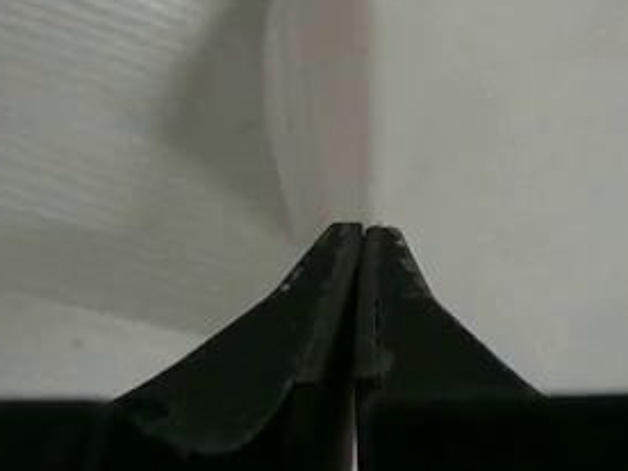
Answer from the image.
Compute the depth of pixel (x=137, y=306) in camera coordinates. Measure in inches.
About 7.9 in.

What distance is pixel (x=412, y=299) from the camera at in inches?
4.2 in from the camera.

Check if pixel (x=35, y=310) is closer to camera than pixel (x=292, y=397).
no

